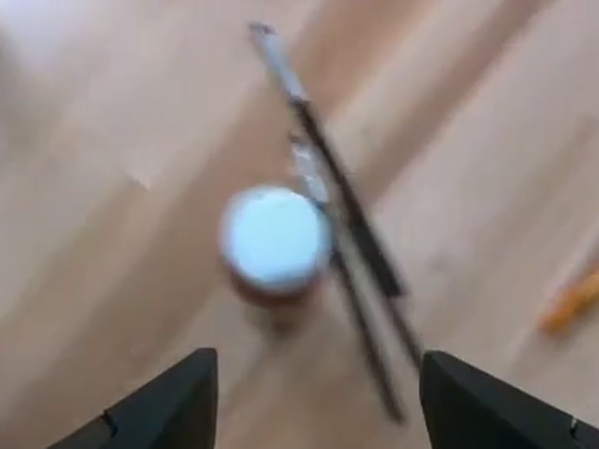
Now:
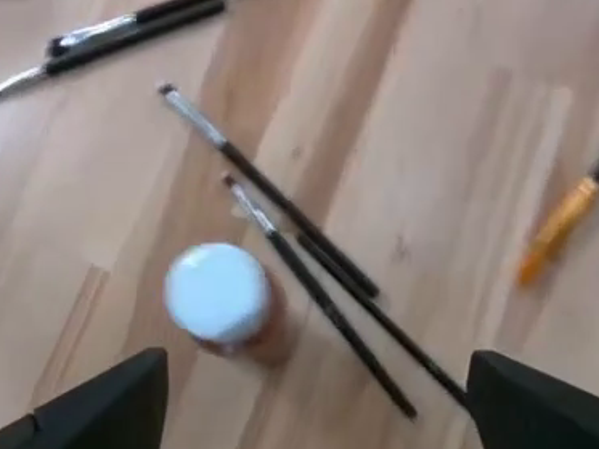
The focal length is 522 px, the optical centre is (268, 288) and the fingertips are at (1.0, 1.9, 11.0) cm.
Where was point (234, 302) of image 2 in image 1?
[292, 253]
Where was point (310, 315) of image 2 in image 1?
[331, 294]
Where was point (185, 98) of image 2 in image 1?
[278, 44]
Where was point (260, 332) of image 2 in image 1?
[299, 289]
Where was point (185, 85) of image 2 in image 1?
[279, 31]
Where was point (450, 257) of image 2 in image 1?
[483, 282]
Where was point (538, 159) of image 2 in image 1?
out of view
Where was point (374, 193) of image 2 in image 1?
[432, 196]
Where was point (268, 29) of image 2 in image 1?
[381, 3]
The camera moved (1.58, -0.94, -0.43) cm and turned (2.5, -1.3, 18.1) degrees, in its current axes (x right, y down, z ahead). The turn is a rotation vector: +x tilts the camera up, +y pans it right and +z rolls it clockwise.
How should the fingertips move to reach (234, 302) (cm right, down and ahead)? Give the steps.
In image 1: (292, 253)
Lens distortion: small
With the camera's turn undone = (292, 253) rotated by (-2.5, 1.3, -18.1) degrees = (295, 268)
Shift in x = 295 - 234 = 61 px
Pixels from centre = 295 - 268 = 27 px
Depth = (focal length · move right - pixels from centre · move ahead) / shift = (522 · 1.58 - 27 · (-0.43)) / 61 = (824.76 - (-11.61)) / 61 = 836.37 / 61 = 13.7 cm
Right of the camera = (x - centre x) · depth / focal length = (234 - 268) · 13.7 / 522 = -0.9 cm
Down from the camera = (y - centre y) · depth / focal length = (302 - 288) · 13.7 / 522 = 0.4 cm
From the fingertips = (right, down, depth) - fingertips = (-0.9, 0.4, 13.7) - (1.0, 1.9, 11.0) = (-1.9, -1.5, 2.7) cm
If I closed now, would that point be between the fingertips? no
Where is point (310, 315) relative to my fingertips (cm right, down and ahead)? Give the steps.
In image 1: (331, 294)
Lens distortion: small
With the camera's turn undone = (331, 294) rotated by (-2.5, 1.3, -18.1) degrees = (345, 295)
Shift in x = 345 - 310 = 35 px
Pixels from centre = 345 - 268 = 77 px
Depth = (focal length · move right - pixels from centre · move ahead) / shift = (522 · 1.58 - 77 · (-0.43)) / 35 = (824.76 - (-33.11)) / 35 = 857.87 / 35 = 24.5 cm
Right of the camera = (x - centre x) · depth / focal length = (310 - 268) · 24.5 / 522 = 2.0 cm
Down from the camera = (y - centre y) · depth / focal length = (315 - 288) · 24.5 / 522 = 1.3 cm
From the fingertips = (right, down, depth) - fingertips = (2.0, 1.3, 24.5) - (1.0, 1.9, 11.0) = (1.0, -0.6, 13.5) cm
If I closed now, would that point be between the fingertips? no
